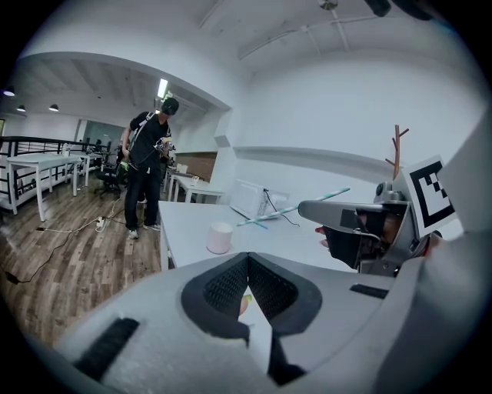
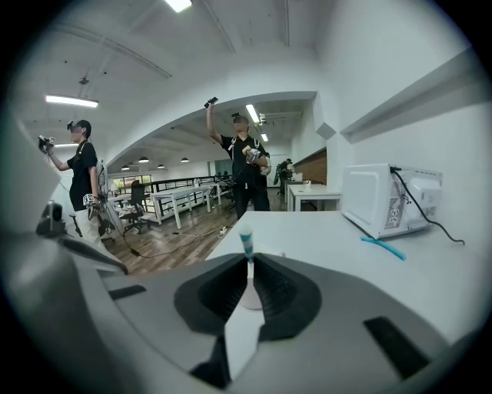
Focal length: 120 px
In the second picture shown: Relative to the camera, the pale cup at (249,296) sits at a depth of 159 mm.
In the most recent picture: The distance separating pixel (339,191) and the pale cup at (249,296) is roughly 1596 mm.
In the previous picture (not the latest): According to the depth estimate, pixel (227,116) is 1743 mm from the camera.
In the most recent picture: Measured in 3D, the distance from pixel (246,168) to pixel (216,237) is 1202 mm.
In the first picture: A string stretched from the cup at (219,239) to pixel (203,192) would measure 1219 mm.
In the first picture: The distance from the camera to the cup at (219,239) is 362 mm.
